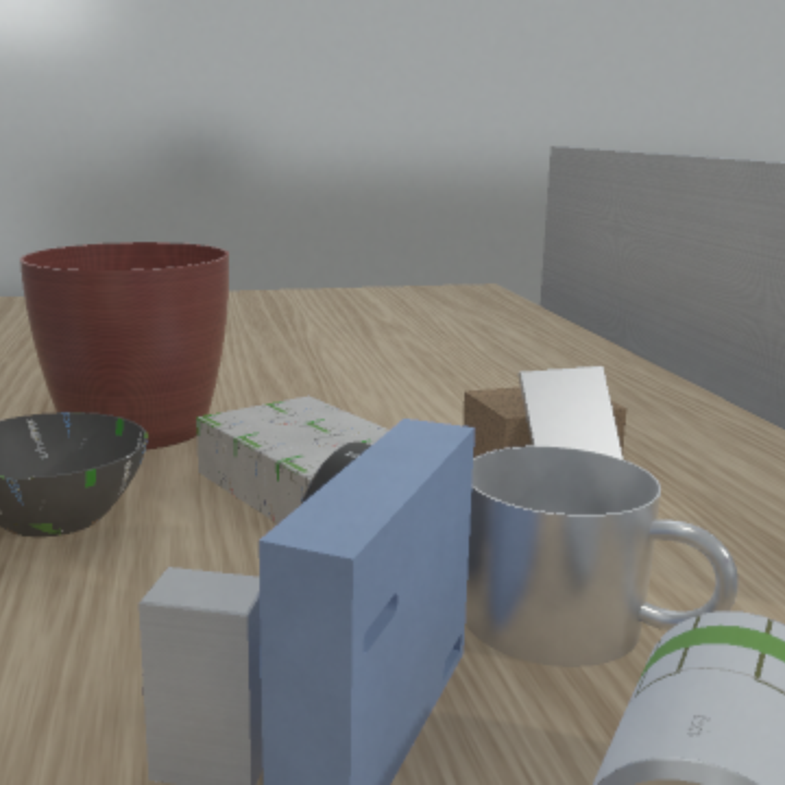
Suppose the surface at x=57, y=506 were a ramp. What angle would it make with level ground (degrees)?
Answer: 59
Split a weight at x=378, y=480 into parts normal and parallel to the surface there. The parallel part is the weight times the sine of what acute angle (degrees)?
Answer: 0
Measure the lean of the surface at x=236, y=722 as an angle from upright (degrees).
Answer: 0
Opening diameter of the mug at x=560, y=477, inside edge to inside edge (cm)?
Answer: 9.4
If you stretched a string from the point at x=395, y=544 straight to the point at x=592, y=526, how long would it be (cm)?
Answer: 13.3
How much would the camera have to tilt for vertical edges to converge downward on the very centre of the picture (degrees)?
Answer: 74
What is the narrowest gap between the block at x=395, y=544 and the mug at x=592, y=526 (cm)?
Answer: 1.3
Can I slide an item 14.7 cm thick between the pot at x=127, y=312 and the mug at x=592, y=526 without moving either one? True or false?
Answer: True.
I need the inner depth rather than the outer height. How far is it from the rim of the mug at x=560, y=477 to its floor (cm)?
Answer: 7.1
